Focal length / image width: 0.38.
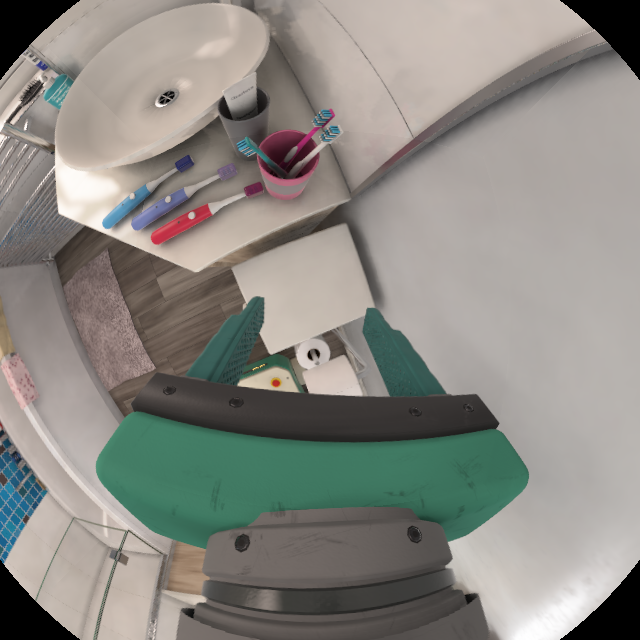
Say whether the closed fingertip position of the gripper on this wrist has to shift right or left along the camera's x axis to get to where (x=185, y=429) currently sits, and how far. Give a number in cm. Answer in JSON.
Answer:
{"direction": "left", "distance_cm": 3.2}

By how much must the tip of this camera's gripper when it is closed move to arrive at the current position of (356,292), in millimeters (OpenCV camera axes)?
(78, -51, 269)

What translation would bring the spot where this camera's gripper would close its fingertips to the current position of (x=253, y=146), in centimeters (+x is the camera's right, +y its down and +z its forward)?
(-6.3, -17.1, -1.5)

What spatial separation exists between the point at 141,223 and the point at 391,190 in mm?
399

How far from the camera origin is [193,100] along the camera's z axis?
27.0 cm

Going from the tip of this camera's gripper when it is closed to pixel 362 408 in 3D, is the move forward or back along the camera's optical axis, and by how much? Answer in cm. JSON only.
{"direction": "back", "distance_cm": 13.5}

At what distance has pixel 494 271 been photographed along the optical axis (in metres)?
0.17

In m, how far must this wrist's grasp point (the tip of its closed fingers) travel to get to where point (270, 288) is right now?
0.26

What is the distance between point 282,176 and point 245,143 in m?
0.13

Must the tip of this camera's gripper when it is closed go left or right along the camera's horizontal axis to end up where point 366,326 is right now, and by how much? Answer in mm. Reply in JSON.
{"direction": "right", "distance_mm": 44}

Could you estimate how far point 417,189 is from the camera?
0.23 metres

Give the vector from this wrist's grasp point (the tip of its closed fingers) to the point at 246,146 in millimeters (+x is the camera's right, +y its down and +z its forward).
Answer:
(-68, -168, -20)

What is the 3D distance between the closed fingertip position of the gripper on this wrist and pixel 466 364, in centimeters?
21.5

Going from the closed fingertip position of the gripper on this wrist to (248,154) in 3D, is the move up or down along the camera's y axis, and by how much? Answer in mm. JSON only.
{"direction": "up", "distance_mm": 172}

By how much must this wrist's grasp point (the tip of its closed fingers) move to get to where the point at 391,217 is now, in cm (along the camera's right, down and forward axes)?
(10.7, -14.3, 10.6)

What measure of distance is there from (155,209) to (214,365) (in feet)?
1.20

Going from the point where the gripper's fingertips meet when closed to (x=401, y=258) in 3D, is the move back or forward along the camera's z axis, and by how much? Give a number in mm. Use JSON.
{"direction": "forward", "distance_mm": 134}

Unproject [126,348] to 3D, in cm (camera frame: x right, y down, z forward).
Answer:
(-104.8, 15.4, 100.5)

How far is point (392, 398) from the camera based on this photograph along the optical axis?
0.260 feet

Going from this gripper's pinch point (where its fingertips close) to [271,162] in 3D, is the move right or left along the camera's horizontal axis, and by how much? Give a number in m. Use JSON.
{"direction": "left", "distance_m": 0.057}
